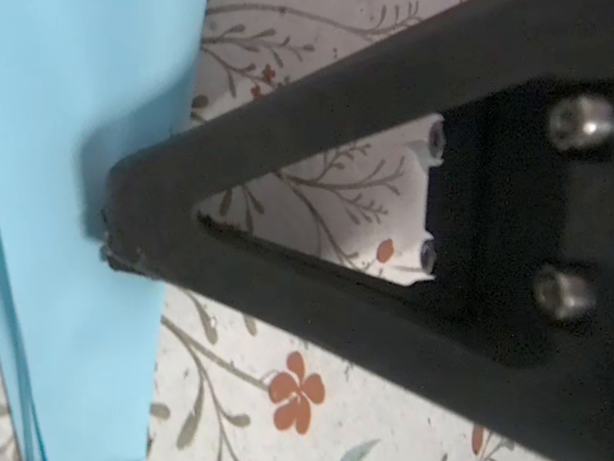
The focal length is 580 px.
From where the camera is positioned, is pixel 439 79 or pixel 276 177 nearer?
pixel 439 79

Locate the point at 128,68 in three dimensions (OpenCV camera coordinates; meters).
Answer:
(-0.030, -0.027, 0.100)

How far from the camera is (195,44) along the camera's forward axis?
11.1cm

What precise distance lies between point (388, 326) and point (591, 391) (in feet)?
0.078

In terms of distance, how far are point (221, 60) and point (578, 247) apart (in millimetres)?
70

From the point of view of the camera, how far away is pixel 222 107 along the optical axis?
0.128 meters

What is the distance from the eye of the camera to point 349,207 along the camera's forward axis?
0.538 ft

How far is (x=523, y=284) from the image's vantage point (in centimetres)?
10.3

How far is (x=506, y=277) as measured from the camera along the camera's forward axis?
10.6cm

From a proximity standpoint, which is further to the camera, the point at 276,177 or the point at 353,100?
the point at 276,177

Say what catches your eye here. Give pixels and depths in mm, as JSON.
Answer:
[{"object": "paper plane", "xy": [70, 63], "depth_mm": 93}]

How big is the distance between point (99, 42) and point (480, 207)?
0.220ft

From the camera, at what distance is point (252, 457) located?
13.3 cm

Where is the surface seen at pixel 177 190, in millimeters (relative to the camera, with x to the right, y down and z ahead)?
(-20, -6, 93)

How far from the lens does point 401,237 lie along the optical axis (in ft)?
0.601

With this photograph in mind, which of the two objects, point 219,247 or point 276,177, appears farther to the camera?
point 276,177

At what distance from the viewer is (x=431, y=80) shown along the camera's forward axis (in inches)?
3.60

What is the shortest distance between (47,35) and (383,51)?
0.052 meters
